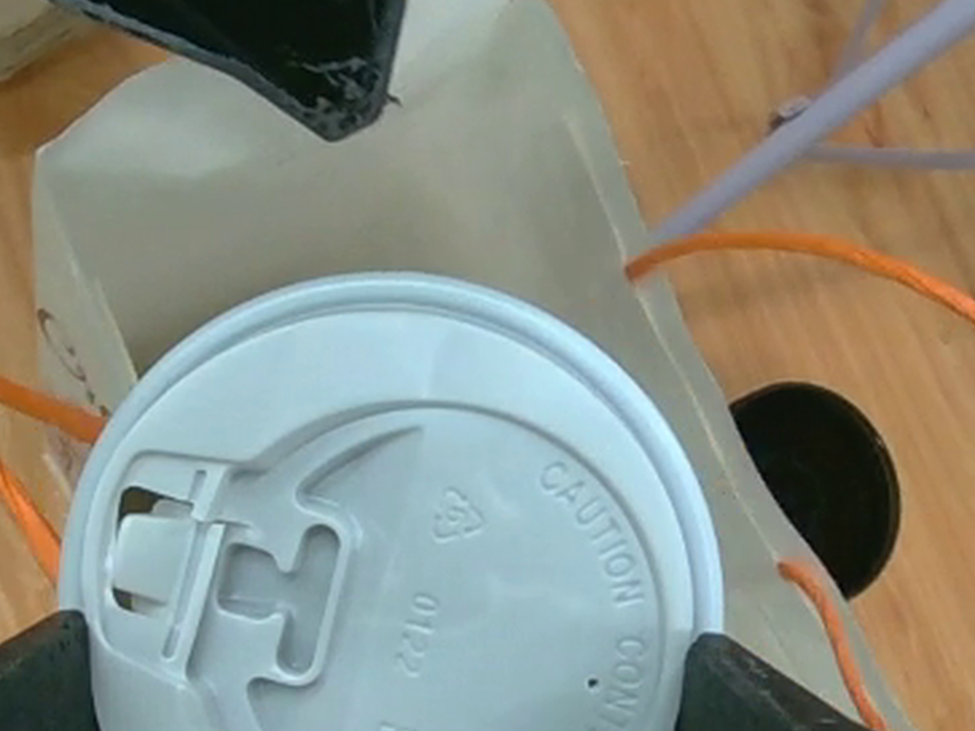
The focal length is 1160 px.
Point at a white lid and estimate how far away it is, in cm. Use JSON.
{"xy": [393, 573], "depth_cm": 14.6}
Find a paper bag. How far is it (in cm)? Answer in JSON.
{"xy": [205, 205], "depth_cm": 26.7}
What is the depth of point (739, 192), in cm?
45.0
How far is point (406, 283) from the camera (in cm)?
14.1
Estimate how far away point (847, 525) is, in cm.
46.6
